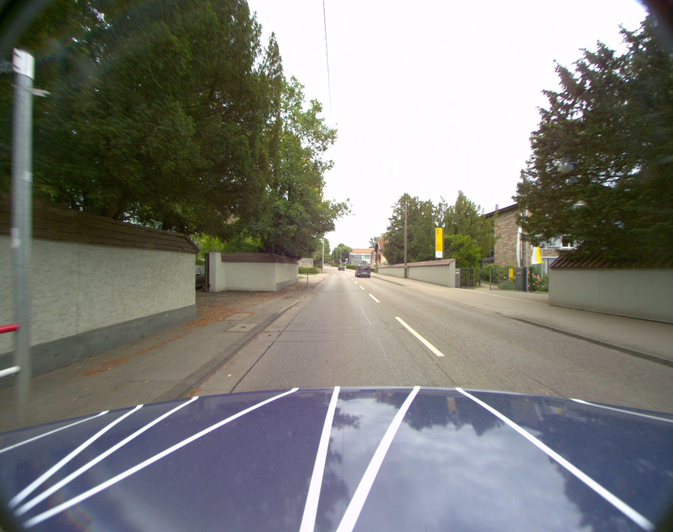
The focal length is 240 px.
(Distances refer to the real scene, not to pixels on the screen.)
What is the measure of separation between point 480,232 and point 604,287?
16747 mm

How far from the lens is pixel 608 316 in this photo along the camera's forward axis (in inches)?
286

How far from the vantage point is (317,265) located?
54802mm

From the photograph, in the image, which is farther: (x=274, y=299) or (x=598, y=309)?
(x=274, y=299)

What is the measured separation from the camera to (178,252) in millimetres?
5750

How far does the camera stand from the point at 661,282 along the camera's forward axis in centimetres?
610

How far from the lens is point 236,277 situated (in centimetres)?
1386

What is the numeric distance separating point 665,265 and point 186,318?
40.6 ft

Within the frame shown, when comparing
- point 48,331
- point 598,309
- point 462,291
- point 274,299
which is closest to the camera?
point 48,331

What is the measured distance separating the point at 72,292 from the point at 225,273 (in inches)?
412

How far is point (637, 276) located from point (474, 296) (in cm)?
695

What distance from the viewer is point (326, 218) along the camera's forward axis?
14.0 meters

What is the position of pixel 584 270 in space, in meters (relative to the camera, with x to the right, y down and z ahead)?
(8.30, 0.06, 7.94)

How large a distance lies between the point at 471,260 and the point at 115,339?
21364 millimetres

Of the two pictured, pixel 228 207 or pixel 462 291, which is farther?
pixel 462 291

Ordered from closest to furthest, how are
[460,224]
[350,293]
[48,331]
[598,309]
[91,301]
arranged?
[48,331], [91,301], [598,309], [350,293], [460,224]

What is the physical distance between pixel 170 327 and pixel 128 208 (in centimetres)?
292

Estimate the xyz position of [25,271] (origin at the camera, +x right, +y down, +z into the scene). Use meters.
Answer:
(-3.88, 0.03, 2.94)

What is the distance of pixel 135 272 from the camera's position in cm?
454

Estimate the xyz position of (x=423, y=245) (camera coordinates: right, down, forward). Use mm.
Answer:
(10544, -2856, 28982)

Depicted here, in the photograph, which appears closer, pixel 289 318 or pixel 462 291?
pixel 289 318

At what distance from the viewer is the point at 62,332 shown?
3.36m

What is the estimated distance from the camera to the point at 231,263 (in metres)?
13.7
